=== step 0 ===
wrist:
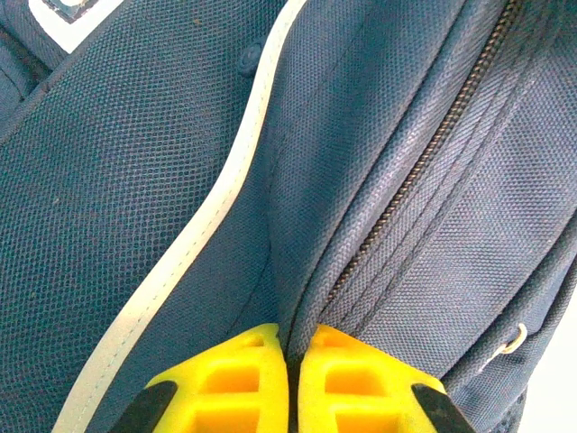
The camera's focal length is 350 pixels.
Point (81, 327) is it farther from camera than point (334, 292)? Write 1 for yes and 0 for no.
1
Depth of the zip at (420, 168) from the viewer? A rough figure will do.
Roughly 76 millimeters.
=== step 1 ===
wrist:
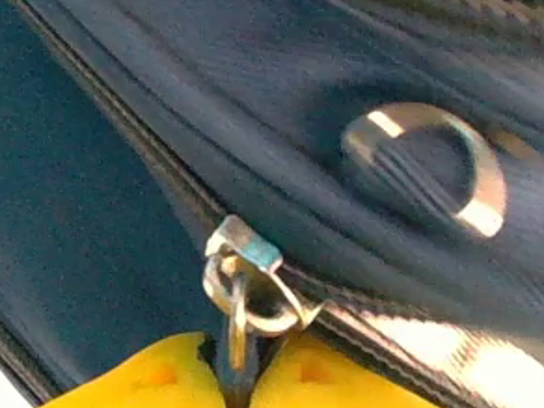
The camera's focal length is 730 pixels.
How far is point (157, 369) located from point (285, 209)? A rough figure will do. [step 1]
Approximately 23 millimeters.
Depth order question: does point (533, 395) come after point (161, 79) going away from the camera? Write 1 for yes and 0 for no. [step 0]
1
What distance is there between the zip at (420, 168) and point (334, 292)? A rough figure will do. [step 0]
roughly 33 millimeters
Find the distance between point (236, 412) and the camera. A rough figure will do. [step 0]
58 millimeters from the camera.
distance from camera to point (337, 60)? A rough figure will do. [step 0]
Roughly 88 millimeters.
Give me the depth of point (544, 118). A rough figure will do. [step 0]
It's roughly 82 millimeters from the lens.
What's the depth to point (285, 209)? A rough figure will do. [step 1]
Somewhere near 83 millimeters.
